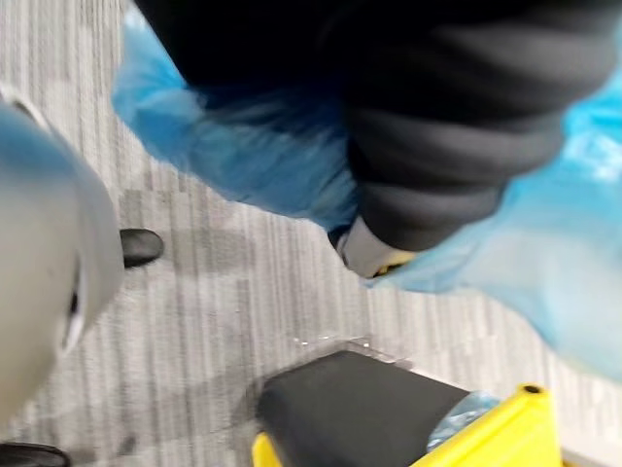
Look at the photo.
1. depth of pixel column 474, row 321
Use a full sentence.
The estimated depth of pixel column 474, row 321 from the camera is 40.6 inches.
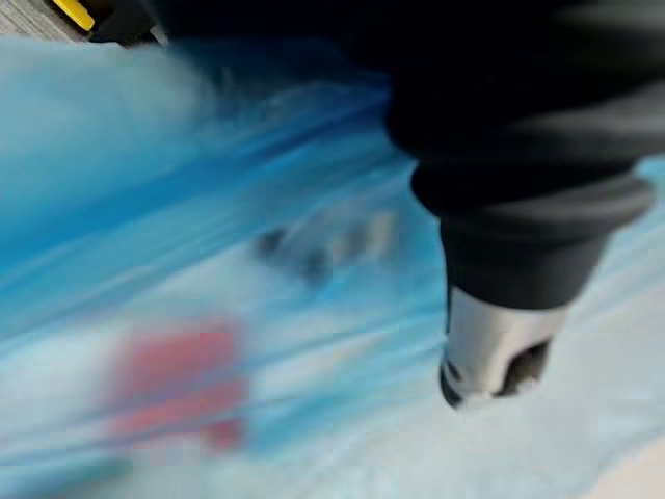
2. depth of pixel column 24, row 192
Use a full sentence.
The estimated depth of pixel column 24, row 192 from the camera is 7.1 inches.
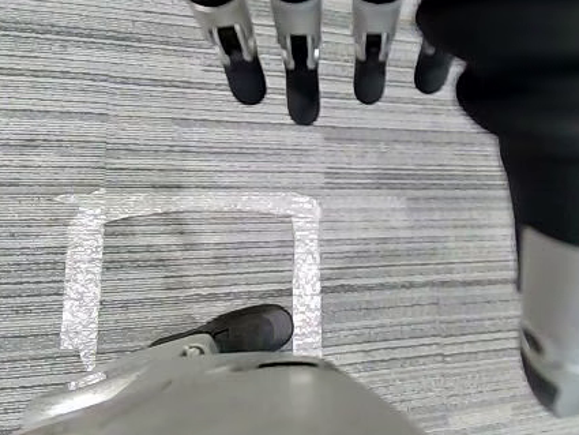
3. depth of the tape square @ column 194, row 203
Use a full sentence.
The estimated depth of the tape square @ column 194, row 203 from the camera is 22.8 inches.
